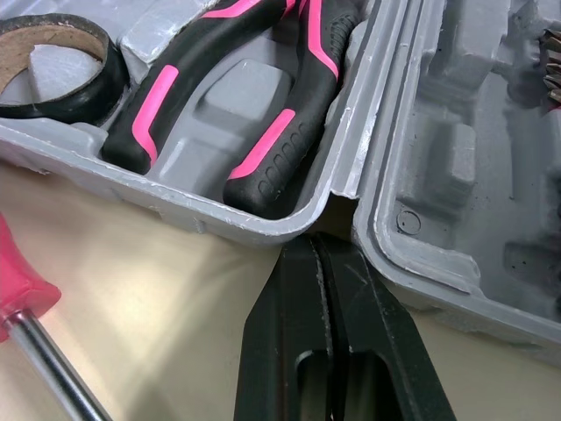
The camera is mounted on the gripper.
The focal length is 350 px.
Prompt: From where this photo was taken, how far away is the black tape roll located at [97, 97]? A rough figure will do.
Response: Approx. 4 inches.

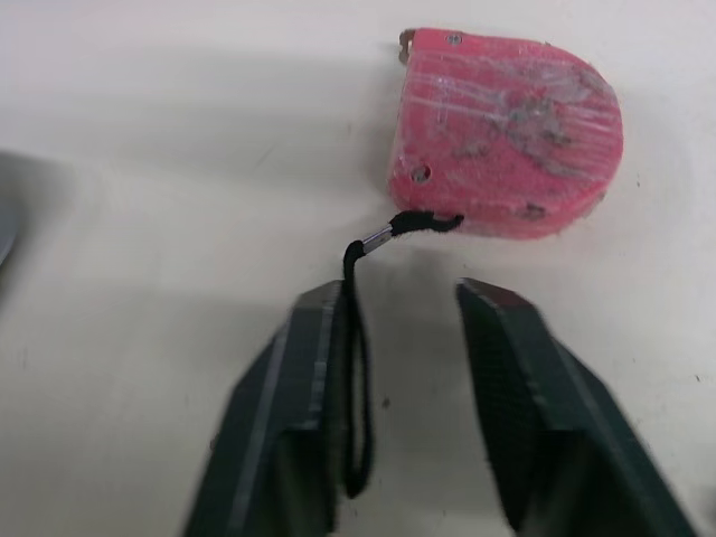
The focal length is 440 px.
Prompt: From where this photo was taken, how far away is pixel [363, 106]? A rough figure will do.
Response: Approx. 6 inches.

